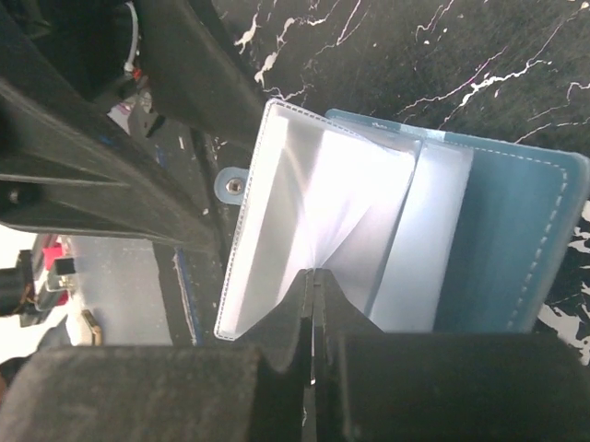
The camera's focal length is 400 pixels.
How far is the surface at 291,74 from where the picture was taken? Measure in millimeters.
241 millimeters.
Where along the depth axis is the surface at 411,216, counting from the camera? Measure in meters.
0.142 meters.
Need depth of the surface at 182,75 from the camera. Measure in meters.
0.180 meters.
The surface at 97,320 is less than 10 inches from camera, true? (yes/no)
No.
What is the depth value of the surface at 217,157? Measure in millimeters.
319 millimeters.
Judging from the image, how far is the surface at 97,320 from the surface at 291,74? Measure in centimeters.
54.4 centimeters.
